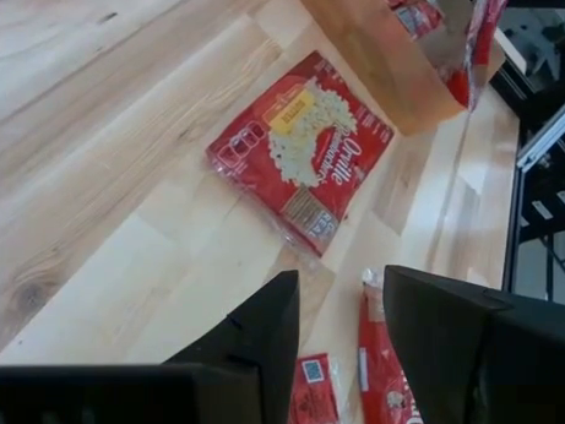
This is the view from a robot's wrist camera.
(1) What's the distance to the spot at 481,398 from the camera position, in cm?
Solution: around 5.4 centimetres
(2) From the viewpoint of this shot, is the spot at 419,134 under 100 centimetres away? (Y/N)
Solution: Y
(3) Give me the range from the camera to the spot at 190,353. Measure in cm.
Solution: around 6.4 centimetres
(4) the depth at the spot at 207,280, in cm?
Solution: around 23.9 centimetres
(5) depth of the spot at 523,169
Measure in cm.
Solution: around 54.7 centimetres
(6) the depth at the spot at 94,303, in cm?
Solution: around 20.3 centimetres
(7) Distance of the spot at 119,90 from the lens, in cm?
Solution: around 25.4 centimetres
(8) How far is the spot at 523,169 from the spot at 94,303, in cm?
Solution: around 56.8 centimetres
